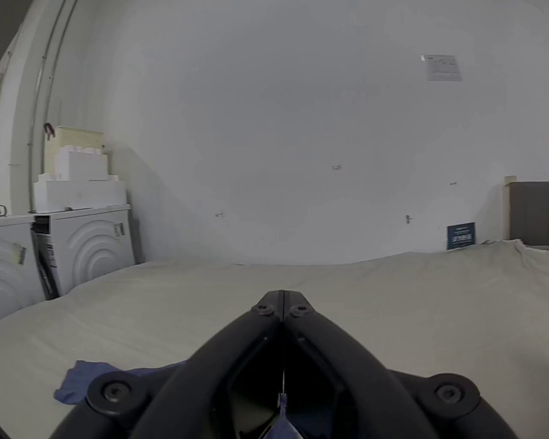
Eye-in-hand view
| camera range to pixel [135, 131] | 1397 millimetres. |
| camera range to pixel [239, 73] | 1173 millimetres. |
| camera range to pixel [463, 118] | 926 millimetres. |
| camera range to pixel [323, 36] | 1032 millimetres. |
